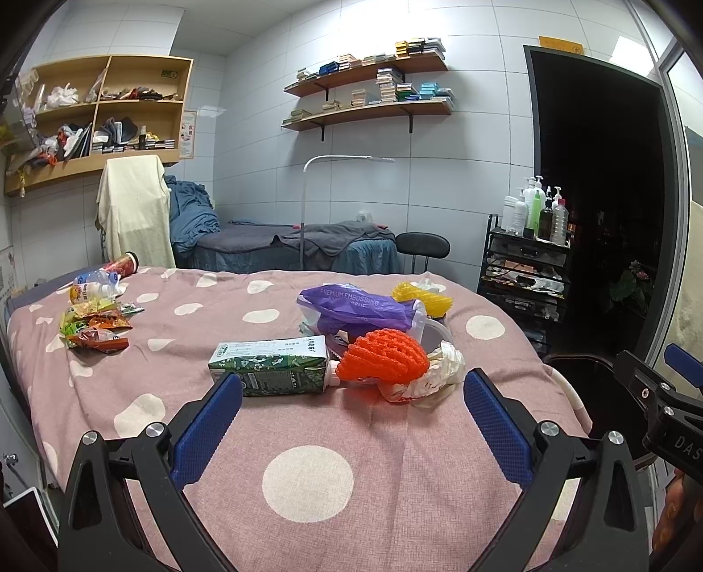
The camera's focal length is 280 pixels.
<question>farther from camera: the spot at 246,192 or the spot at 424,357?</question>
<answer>The spot at 246,192.</answer>
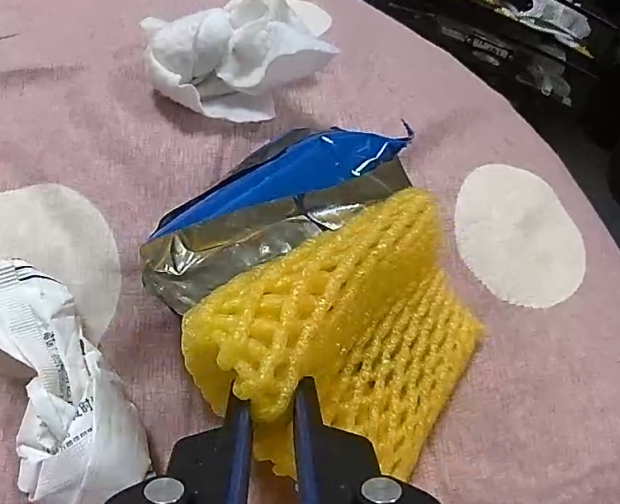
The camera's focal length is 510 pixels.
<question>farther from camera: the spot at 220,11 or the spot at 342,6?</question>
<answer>The spot at 342,6.</answer>
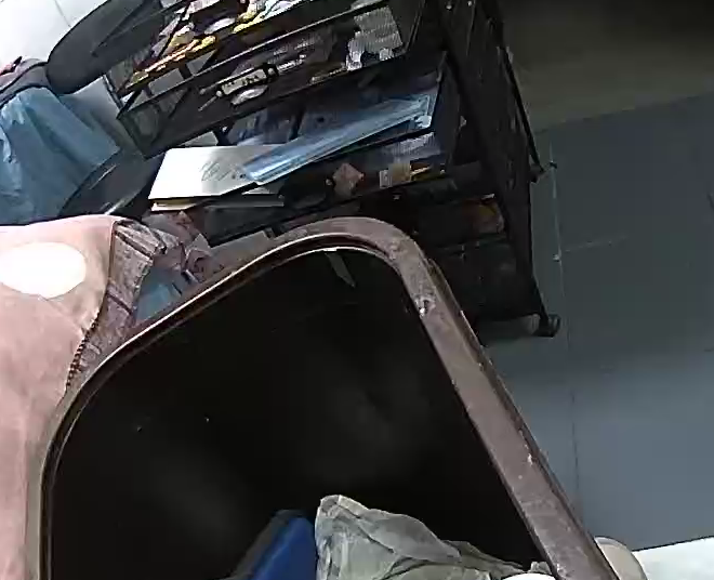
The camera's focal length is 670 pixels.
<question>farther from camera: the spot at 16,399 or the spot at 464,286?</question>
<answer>The spot at 464,286.</answer>
